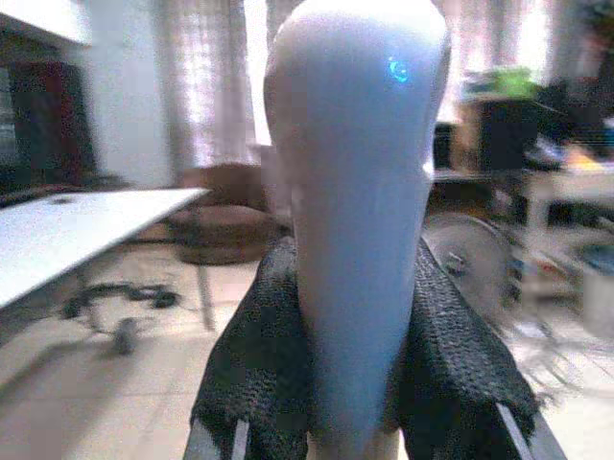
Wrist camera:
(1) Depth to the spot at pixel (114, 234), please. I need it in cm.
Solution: ~92.5 cm
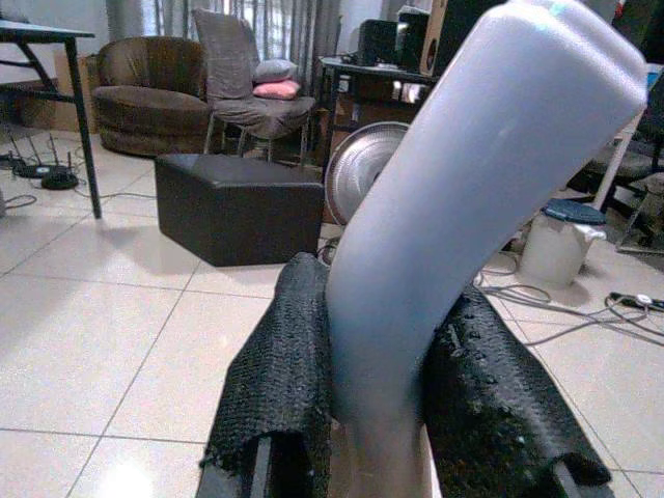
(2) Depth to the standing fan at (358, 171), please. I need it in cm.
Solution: ~138.9 cm
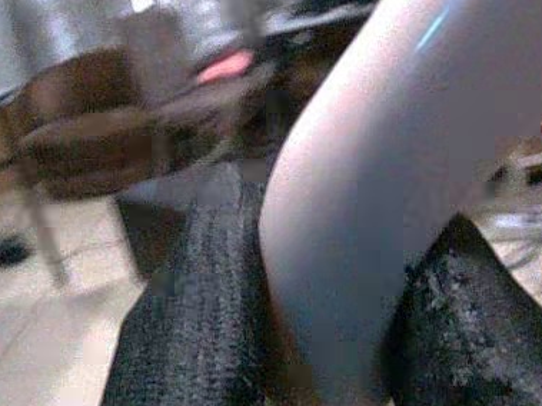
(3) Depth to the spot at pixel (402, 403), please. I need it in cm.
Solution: ~6.9 cm
